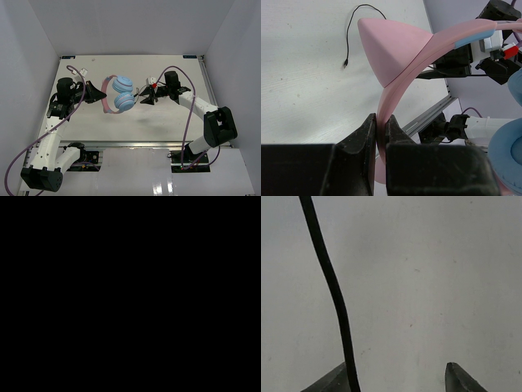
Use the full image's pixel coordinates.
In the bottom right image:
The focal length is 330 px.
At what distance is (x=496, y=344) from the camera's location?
12.66 inches

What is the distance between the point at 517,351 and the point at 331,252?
22.6 centimetres

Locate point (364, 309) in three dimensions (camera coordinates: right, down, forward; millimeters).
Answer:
(-28, 17, 339)

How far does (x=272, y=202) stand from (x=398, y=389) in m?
0.269

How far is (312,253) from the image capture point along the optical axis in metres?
0.374

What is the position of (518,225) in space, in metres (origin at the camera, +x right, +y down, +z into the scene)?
(0.156, -0.084, 0.403)

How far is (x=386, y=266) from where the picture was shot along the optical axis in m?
0.367

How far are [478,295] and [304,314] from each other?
184mm

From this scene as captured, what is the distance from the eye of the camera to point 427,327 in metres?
0.330

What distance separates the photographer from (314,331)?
1.068 ft

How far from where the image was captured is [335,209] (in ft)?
1.334

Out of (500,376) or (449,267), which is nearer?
(500,376)

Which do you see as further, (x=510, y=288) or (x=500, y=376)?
(x=510, y=288)

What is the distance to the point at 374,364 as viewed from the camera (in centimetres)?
30.9

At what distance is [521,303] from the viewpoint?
0.347 meters

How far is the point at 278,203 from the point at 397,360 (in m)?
0.240

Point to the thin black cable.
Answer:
(326, 270)

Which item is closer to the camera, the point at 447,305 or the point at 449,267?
the point at 447,305
